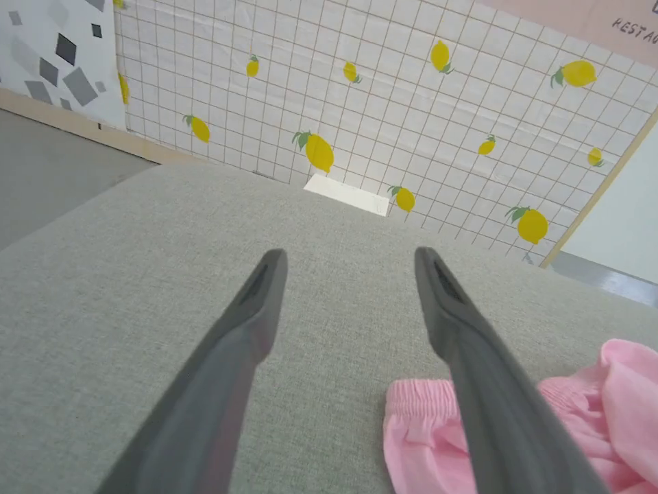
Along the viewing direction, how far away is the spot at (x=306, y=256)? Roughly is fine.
12 inches
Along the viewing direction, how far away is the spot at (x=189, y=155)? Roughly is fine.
39 inches
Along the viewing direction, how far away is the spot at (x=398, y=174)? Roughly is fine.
34 inches
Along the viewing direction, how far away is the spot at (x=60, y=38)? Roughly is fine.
34 inches
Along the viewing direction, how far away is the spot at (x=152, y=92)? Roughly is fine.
36 inches
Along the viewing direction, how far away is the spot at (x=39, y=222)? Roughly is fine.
30 inches
